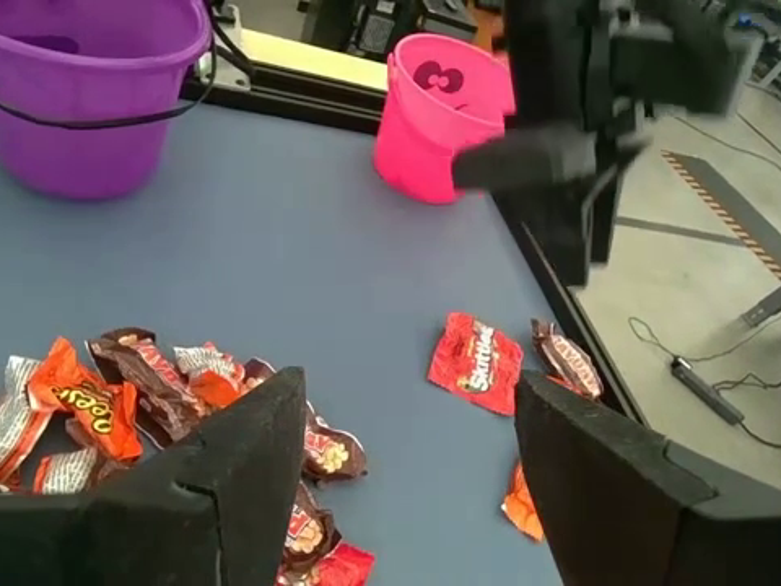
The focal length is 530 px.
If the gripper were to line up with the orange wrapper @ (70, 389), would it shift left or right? left
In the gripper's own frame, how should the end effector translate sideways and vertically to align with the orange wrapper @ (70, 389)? 163 mm to the left / 84 mm down
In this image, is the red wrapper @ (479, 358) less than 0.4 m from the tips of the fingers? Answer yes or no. yes
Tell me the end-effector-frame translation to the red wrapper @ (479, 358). 80 mm to the right / 138 mm down / 280 mm forward
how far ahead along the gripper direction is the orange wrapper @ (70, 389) 139 mm
